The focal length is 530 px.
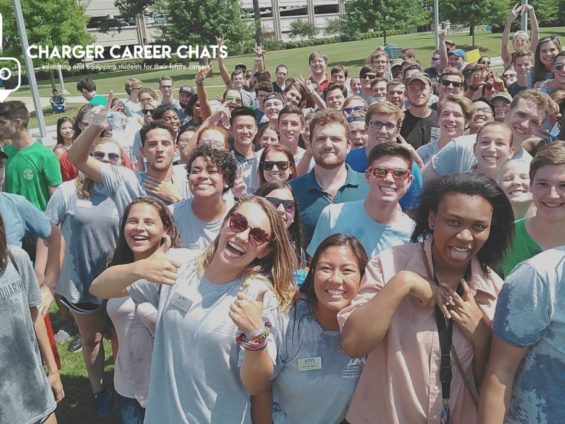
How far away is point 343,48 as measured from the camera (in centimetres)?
5229

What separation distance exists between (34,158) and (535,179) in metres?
4.99

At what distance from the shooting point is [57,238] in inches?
158

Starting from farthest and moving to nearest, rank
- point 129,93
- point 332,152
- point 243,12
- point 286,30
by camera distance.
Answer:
point 286,30, point 243,12, point 129,93, point 332,152

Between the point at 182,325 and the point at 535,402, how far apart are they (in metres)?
1.58

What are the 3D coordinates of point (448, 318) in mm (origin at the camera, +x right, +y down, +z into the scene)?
(684, 436, 2191)

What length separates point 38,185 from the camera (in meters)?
5.89

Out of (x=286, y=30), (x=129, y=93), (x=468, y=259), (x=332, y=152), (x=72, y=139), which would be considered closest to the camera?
(x=468, y=259)

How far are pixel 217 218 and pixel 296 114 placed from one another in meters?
2.12

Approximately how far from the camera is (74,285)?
4.54 meters

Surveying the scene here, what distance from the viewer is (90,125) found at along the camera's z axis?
13.2ft

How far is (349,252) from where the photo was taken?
2552mm

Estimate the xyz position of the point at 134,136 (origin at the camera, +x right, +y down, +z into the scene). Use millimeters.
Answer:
(-2274, -1153, 8240)

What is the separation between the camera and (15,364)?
3.08 metres

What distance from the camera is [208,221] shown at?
12.5ft

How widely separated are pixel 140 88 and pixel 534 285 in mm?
10403

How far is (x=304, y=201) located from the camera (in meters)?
4.08

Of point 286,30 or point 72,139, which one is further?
point 286,30

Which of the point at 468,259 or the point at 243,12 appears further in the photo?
the point at 243,12

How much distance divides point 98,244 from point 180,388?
88.8 inches

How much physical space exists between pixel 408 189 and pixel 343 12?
7646 cm

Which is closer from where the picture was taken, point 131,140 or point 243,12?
point 131,140

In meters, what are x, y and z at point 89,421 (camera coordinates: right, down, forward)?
(-1.59, 1.72, 4.42)
